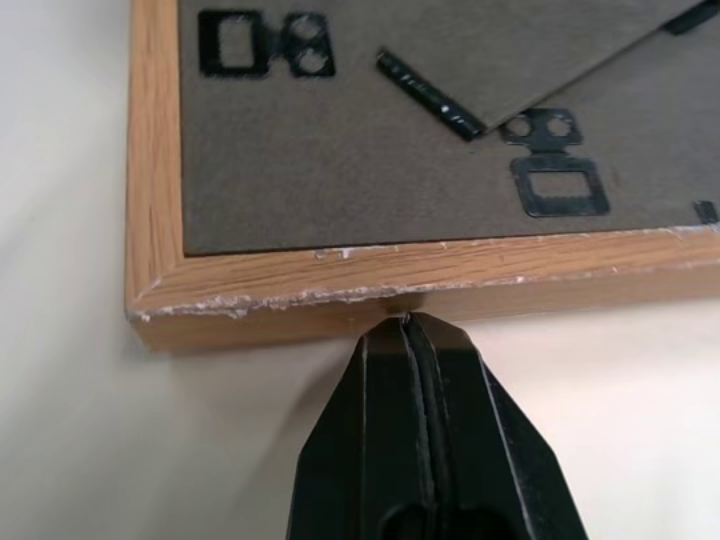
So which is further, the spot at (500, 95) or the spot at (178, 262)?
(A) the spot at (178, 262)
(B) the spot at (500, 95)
B

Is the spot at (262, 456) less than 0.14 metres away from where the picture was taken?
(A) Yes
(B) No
A

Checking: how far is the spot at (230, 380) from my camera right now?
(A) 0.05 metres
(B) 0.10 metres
B

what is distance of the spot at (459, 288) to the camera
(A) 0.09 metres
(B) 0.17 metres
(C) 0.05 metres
A

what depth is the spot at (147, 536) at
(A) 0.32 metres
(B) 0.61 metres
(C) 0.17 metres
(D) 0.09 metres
D

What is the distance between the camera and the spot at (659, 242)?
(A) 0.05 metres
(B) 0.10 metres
B

